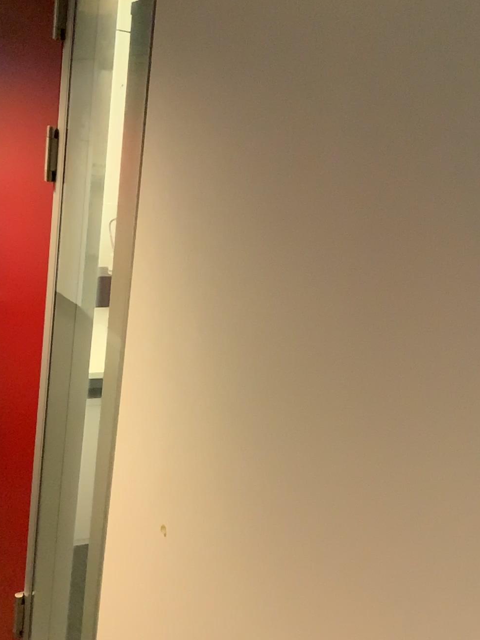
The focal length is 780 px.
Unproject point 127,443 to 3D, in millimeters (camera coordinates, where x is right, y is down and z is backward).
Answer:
(-193, 211, -1361)

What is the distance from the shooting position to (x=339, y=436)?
2.60ft

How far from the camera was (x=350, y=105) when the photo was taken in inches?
30.4

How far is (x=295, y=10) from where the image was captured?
862 mm

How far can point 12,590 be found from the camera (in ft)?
7.24

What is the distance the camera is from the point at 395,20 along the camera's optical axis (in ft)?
2.33

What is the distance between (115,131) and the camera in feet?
5.51

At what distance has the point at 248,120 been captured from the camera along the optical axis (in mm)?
965

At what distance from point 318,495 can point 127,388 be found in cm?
60

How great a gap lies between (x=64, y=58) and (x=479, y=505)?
4.59 ft

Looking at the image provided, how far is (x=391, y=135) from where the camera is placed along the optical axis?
72cm

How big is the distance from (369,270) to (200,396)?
0.41 m

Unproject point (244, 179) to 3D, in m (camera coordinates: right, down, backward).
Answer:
(0.01, -0.18, -0.97)

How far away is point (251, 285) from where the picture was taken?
96 centimetres

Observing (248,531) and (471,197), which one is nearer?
(471,197)

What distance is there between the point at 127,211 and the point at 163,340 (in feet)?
1.79

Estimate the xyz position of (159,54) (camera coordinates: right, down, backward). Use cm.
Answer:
(-13, -43, -127)

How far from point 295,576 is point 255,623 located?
0.12 m

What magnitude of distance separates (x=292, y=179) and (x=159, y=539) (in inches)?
24.8
